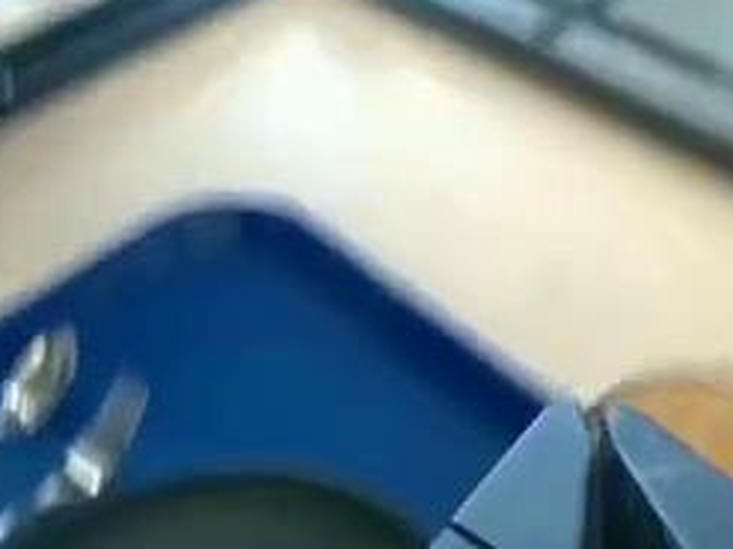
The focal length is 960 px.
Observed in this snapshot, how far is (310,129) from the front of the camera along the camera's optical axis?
677 millimetres

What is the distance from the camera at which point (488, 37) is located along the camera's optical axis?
2.336ft

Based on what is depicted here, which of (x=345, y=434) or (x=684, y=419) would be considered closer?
(x=684, y=419)

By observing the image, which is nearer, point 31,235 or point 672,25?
point 31,235

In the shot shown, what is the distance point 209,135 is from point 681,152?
0.32 meters

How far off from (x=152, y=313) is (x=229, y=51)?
0.869ft

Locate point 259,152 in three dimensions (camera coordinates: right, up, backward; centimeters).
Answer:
(-6.8, 8.1, -66.7)

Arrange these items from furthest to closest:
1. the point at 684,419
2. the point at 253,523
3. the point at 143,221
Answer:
the point at 143,221 > the point at 253,523 > the point at 684,419

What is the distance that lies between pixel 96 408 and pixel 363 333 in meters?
0.14

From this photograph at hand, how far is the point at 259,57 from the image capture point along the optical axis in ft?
2.46

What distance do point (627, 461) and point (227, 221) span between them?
20.79 inches

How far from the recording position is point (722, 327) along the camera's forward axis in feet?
1.63

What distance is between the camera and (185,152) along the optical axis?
0.68m

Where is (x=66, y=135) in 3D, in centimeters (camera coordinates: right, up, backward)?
(-20.4, 9.6, -71.3)

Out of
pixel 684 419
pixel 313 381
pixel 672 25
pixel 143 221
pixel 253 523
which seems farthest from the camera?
pixel 672 25

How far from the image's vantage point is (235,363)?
0.54 m

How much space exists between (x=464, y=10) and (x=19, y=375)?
15.96 inches

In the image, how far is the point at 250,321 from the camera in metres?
0.56

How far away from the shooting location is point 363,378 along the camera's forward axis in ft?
1.69

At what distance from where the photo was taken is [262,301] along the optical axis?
56.9 cm

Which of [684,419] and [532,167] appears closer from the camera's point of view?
[684,419]

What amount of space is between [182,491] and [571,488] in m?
0.38

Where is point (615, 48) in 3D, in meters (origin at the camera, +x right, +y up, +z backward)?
(0.609, 0.551, -2.309)
